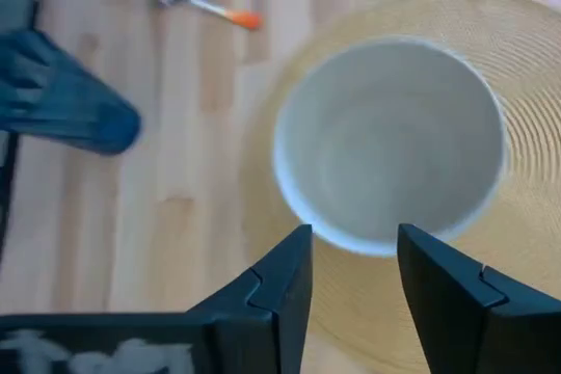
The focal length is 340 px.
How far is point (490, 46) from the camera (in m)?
0.317
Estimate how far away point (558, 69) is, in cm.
30.0
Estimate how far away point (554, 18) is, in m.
0.312
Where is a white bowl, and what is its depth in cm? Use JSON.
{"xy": [390, 145], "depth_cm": 30.9}
